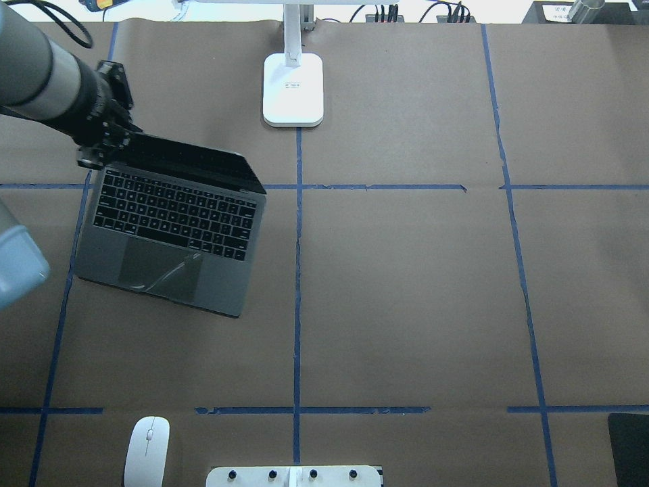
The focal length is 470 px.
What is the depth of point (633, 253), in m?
0.854
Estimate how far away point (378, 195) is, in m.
0.895
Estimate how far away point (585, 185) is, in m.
0.901
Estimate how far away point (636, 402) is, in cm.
76.5
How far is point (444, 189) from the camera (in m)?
0.897
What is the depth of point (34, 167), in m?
0.904
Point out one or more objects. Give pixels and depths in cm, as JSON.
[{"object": "silver metal cylinder", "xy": [582, 11], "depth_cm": 106.9}]
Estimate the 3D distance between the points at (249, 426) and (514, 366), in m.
0.446
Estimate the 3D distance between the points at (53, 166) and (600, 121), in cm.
108.5
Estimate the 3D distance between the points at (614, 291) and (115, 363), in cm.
86.2
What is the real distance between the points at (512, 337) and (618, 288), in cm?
21.6
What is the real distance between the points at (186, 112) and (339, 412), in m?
0.641
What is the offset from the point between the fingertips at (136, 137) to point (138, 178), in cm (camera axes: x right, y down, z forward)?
-6.5, 2.9, 18.9
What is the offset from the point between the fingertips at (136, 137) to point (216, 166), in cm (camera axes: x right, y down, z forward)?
7.1, 0.7, 18.9
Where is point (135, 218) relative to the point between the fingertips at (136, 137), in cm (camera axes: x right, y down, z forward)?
-7.0, 9.8, 18.7
